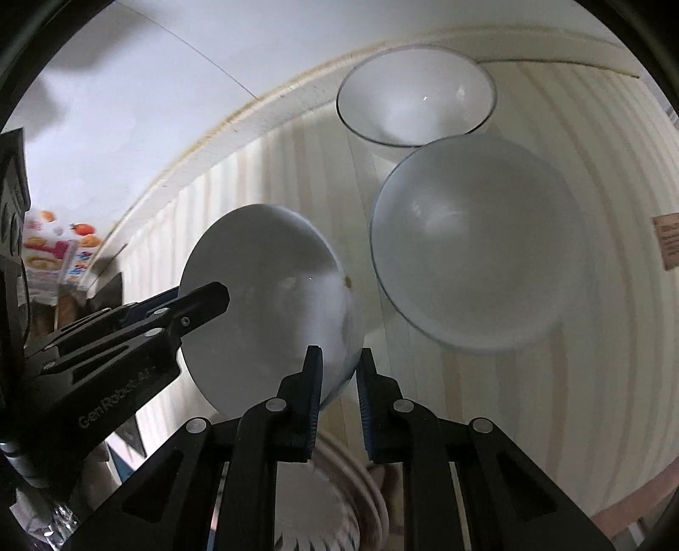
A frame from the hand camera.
I need to know which of pixel (498, 122) and pixel (270, 119) is farther from the camera.
a: pixel (270, 119)
b: pixel (498, 122)
Answer: a
Work out which of the patterned plate near (318, 509) and pixel (302, 416) is closer to the camera.
a: the patterned plate near (318, 509)
b: pixel (302, 416)
Answer: b
Ranking pixel (385, 459) and the dark-rimmed bowl near (416, 93) by distance from the camera, which comes out farther?
a: the dark-rimmed bowl near (416, 93)
b: pixel (385, 459)
Answer: a
So how far is the dark-rimmed bowl near (416, 93) from the patterned plate near (318, 509)?
a: 21.2 cm
b: 41.2 cm
Answer: b
Quick sanity check: pixel (185, 148) more than 61 cm out from the camera?
a: Yes
b: No
Answer: b
Camera-to-pixel (478, 139) range?
a: 11.7 cm
b: 18.2 cm
Answer: a
Is pixel (491, 146) more than 7 cm from where the picture was taken?
a: Yes
b: No
Answer: a
Please compute the straight-line distance between pixel (478, 139) and pixel (185, 148).
a: 33.0 cm
b: 15.6 cm
Answer: a
